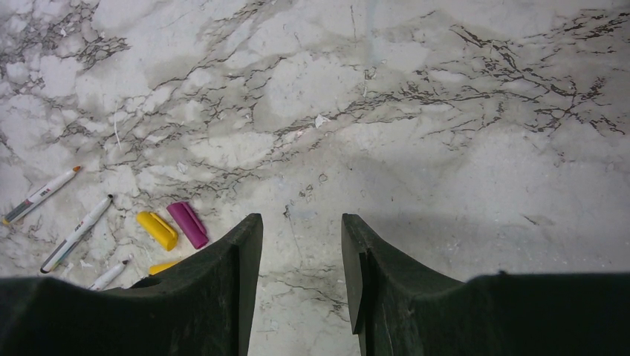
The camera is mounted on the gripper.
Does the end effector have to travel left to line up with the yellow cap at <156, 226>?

yes

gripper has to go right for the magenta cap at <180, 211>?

no

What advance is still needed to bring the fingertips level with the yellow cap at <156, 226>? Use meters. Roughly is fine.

0.06 m

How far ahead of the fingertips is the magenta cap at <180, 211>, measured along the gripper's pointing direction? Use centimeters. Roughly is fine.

6 cm

